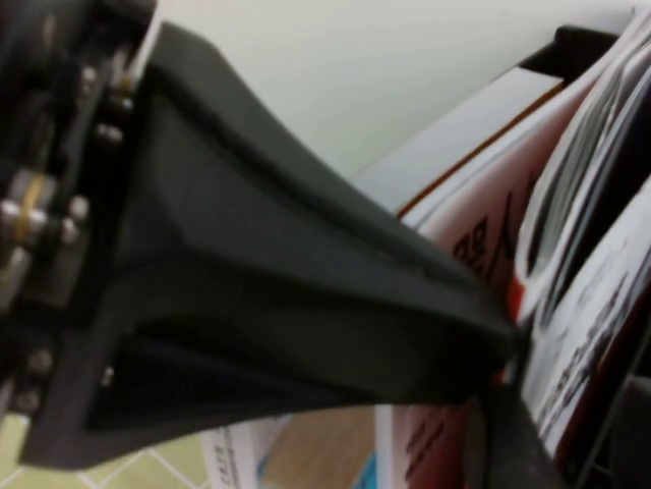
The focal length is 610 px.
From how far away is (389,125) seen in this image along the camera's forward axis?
411mm

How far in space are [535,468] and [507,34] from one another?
316 mm

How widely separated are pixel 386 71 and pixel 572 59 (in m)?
0.108

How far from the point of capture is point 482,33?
1.156ft

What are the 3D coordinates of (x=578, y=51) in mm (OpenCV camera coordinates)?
(142, -109, 337)

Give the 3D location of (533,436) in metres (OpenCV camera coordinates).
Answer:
(0.031, 0.027, 0.090)

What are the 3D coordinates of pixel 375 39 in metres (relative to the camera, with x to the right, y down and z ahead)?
(0.036, -0.130, 0.377)

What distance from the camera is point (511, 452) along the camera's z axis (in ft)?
0.278

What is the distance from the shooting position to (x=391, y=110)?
40.4 cm

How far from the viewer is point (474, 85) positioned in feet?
1.216

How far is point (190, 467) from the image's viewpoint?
1.254 feet

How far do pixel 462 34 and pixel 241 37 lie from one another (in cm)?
14.0

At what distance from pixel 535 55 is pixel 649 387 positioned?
27.7 centimetres

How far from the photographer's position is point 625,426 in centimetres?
11.3

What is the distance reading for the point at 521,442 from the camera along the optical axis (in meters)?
0.088

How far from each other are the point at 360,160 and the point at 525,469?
1.210ft

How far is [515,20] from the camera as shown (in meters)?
0.343
